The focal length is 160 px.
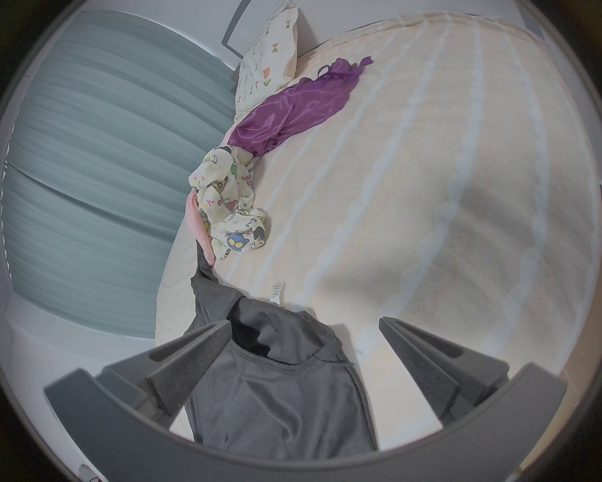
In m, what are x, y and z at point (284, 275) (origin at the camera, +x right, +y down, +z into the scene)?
(-0.019, 0.042, 0.194)

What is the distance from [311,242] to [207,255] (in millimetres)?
267

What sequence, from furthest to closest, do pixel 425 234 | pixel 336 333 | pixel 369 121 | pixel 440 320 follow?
1. pixel 369 121
2. pixel 336 333
3. pixel 425 234
4. pixel 440 320

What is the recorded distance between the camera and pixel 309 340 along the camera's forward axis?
13.9 centimetres

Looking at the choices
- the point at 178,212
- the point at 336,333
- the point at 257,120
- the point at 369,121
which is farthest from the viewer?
the point at 178,212

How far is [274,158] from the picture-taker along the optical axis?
0.316 m

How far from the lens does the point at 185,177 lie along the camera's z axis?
3.835 ft

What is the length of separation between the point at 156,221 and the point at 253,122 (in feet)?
4.957

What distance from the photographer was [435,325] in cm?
8.5

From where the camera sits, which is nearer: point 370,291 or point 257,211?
point 370,291

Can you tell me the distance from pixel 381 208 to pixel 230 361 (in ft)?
0.945

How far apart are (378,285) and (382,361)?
0.203 feet

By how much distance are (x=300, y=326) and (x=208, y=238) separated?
0.268m

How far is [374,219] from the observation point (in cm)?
14.1

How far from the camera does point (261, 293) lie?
21.2 cm

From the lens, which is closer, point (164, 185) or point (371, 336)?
point (371, 336)

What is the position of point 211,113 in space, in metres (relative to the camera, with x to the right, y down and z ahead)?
(-0.752, -1.079, 1.042)

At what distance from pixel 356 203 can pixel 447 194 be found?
0.086 metres

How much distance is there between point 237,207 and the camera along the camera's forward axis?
0.954 feet

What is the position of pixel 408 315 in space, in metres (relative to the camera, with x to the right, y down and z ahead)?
(0.080, 0.055, 0.100)

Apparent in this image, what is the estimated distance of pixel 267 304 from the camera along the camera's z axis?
181 millimetres

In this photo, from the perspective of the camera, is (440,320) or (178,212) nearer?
(440,320)

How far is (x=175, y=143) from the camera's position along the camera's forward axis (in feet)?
3.235
